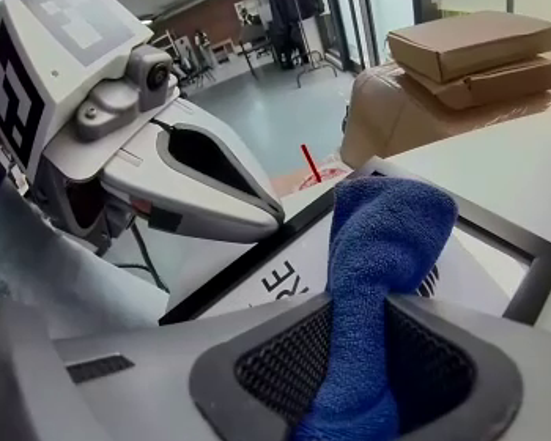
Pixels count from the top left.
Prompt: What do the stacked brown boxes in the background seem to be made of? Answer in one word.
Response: Cardboard

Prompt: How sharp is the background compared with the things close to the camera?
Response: The far background looks softer and blurrier than the things close to the camera.

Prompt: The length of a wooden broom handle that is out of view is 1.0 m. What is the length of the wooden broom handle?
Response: The wooden broom handle is 1.0 m long.

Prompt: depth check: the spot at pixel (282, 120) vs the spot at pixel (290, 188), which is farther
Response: the spot at pixel (282, 120)

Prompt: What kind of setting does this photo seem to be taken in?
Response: An indoor room

